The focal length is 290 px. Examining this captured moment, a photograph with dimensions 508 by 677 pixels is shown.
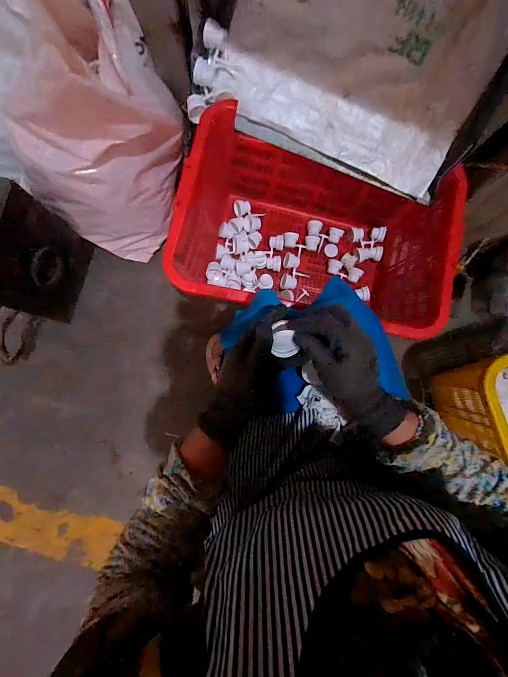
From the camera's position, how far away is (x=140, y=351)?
3.151 feet

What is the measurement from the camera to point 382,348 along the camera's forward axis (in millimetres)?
447

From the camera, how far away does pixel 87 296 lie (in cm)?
87.4

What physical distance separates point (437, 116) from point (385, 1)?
24.5 cm

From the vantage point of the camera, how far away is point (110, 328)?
921 mm

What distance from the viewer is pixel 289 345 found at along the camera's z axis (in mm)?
364

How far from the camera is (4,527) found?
2.500 ft

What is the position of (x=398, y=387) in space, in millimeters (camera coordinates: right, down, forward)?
(222, 76, 448)

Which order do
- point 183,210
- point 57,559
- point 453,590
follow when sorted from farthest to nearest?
point 57,559, point 183,210, point 453,590

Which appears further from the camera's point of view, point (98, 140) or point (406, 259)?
point (406, 259)

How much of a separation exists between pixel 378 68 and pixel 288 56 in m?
0.204

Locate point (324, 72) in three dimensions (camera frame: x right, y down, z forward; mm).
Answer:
(166, -623, 683)

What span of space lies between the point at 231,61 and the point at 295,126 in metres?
0.192

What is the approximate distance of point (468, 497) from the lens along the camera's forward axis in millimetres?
292

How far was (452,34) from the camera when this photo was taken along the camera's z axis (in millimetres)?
605

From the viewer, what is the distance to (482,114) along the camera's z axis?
24.02 inches

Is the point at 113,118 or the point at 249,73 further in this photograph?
the point at 249,73

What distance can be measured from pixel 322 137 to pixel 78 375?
94.8 cm

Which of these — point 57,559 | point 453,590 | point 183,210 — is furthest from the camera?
point 57,559

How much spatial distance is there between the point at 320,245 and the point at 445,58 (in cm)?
46.8

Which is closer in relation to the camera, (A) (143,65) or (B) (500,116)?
(B) (500,116)

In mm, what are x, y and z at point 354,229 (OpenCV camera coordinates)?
(311, -339, 907)

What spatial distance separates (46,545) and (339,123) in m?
1.304
